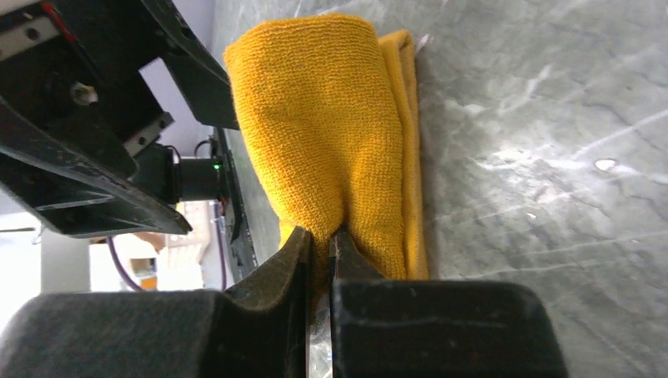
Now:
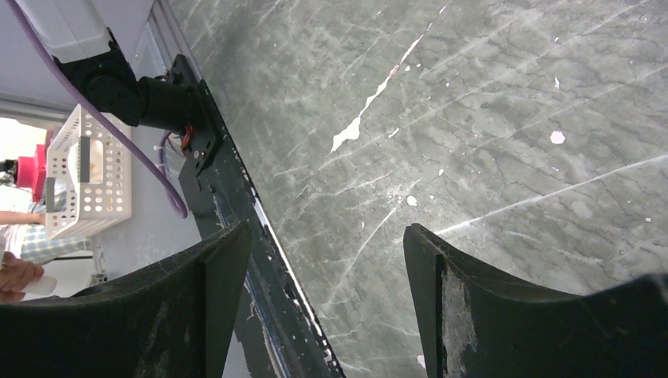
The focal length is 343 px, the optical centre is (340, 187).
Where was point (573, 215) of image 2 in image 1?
out of view
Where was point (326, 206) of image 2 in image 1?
hidden
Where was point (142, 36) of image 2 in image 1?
hidden
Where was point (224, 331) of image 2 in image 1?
on the gripper
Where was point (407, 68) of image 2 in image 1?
hidden
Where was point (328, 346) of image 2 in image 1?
out of view
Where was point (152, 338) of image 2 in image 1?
on the gripper
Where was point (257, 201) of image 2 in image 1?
hidden
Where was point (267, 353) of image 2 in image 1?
out of view
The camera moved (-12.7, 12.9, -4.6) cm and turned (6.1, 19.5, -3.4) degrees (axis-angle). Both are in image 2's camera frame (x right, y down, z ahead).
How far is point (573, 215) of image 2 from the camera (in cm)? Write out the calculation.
Match in image 1: out of view, so can't triangulate
Depth: about 17.4 cm
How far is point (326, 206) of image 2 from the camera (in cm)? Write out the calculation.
Match in image 1: hidden, so can't triangulate
Depth: about 29.4 cm
